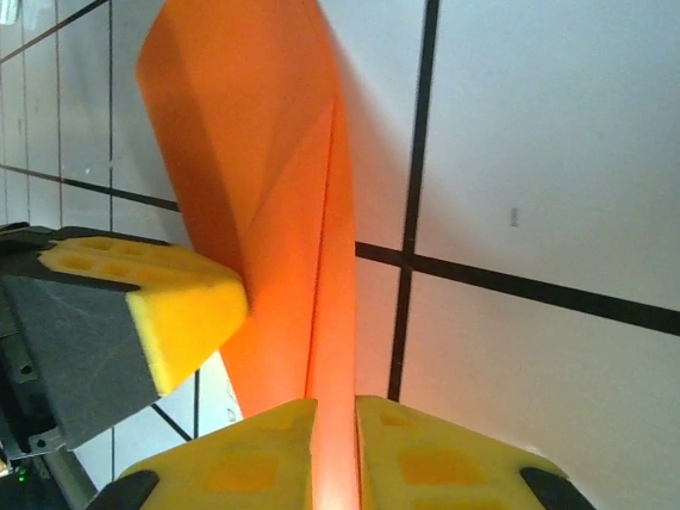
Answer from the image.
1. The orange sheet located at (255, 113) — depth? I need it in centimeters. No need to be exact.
15 cm
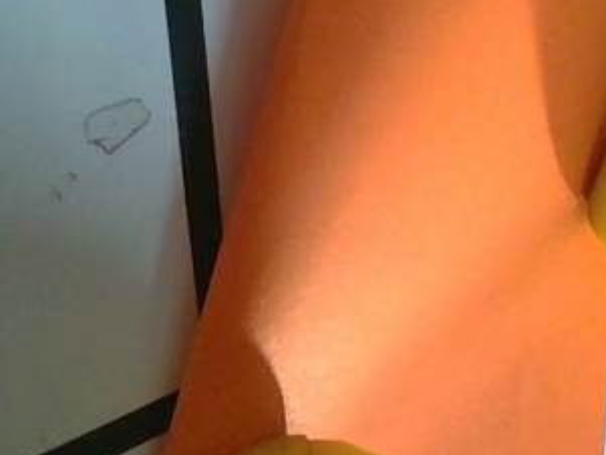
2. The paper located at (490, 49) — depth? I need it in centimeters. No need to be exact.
10 cm
